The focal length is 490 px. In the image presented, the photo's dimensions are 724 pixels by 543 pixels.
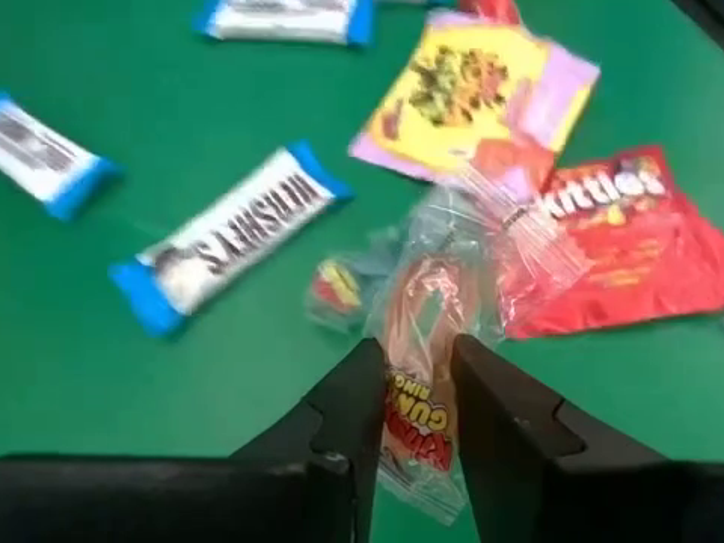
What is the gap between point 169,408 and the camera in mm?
165

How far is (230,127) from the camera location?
22.5 centimetres

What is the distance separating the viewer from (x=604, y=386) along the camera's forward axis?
158 mm

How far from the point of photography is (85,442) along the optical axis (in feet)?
0.531

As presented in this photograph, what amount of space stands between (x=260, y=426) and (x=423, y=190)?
0.109m

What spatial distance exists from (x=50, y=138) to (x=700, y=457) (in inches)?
11.02

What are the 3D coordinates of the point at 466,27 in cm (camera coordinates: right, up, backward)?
(4.5, 10.6, -21.2)

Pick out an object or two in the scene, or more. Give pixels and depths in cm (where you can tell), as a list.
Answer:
- yellow-pink packet (478,83): 19.9 cm
- clear-wrapped candy (436,287)
- red packet (628,248): 16.9 cm

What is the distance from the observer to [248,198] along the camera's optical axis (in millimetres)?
187

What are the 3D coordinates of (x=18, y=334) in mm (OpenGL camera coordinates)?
(-132, -24, -183)

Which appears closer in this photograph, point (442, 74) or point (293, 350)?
point (293, 350)

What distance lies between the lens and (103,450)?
160 millimetres

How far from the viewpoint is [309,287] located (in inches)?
7.20

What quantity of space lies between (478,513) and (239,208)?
0.139 meters

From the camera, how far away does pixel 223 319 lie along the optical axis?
17.9 cm

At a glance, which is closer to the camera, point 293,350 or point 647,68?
point 293,350

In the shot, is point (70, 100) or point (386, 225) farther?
point (70, 100)

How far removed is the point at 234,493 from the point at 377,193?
173 millimetres
